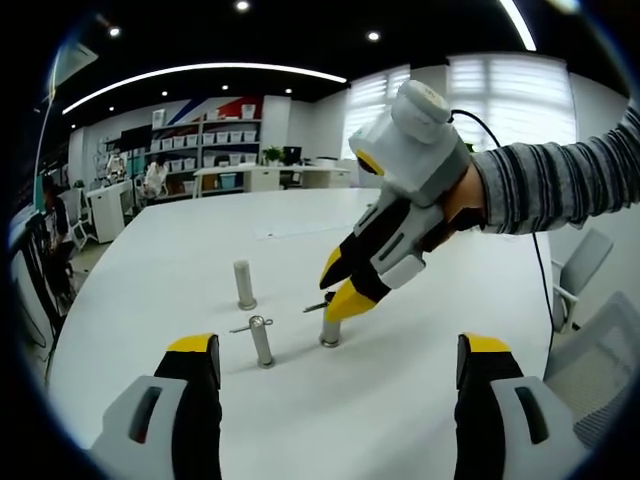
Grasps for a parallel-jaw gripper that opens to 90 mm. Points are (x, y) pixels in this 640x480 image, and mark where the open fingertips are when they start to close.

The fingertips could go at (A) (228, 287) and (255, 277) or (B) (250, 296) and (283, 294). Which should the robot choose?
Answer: A

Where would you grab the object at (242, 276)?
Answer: [[228, 285], [259, 281]]

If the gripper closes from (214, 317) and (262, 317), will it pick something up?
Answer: No

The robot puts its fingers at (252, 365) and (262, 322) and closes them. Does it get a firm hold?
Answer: Yes

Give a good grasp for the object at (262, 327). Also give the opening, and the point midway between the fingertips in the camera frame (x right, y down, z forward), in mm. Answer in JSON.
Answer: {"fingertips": [[249, 351], [270, 330]], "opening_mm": 34, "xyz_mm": [-69, 91, 177]}

